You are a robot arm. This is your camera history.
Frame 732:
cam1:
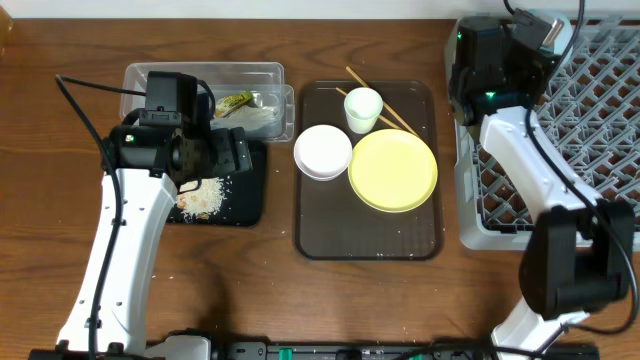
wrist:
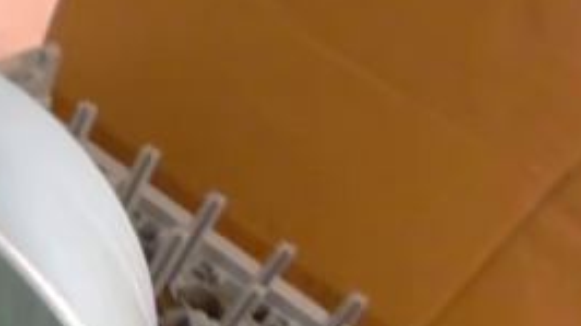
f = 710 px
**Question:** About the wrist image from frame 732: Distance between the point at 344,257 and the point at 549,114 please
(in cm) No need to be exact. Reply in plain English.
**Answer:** The vector from the point at 344,257 to the point at 549,114 has a length of 18 cm.

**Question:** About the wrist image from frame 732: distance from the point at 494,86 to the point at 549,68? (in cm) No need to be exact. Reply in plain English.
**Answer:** Between the point at 494,86 and the point at 549,68, the distance is 3 cm.

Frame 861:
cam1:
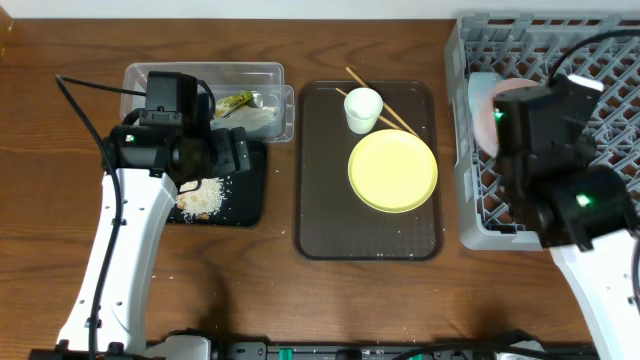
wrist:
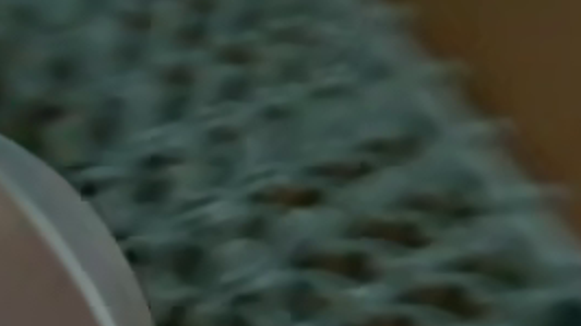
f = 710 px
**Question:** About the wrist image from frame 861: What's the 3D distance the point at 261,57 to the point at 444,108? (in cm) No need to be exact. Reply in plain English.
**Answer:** The estimated distance from the point at 444,108 to the point at 261,57 is 15 cm.

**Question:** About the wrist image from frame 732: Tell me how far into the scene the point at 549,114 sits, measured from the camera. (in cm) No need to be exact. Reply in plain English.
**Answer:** In camera coordinates, the point at 549,114 has a depth of 52 cm.

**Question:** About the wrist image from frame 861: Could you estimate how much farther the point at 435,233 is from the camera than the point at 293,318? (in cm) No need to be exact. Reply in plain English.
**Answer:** The difference in camera distance, the point at 435,233 minus the point at 293,318, is 7 cm.

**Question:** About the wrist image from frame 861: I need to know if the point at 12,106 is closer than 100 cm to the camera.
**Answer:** yes

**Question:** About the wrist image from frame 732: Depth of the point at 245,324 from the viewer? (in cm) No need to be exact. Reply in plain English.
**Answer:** Looking through the camera, the point at 245,324 is about 48 cm away.

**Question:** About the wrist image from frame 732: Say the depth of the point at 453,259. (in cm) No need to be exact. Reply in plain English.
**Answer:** The camera depth at the point at 453,259 is 56 cm.

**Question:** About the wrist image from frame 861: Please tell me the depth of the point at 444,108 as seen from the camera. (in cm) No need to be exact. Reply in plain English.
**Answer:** In camera coordinates, the point at 444,108 has a depth of 60 cm.

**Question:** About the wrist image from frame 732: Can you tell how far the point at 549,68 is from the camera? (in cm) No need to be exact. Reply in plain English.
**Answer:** The distance from the camera to the point at 549,68 is 51 cm.

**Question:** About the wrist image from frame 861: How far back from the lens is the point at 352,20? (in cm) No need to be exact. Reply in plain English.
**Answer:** Along the camera's viewing axis, the point at 352,20 is 61 cm out.

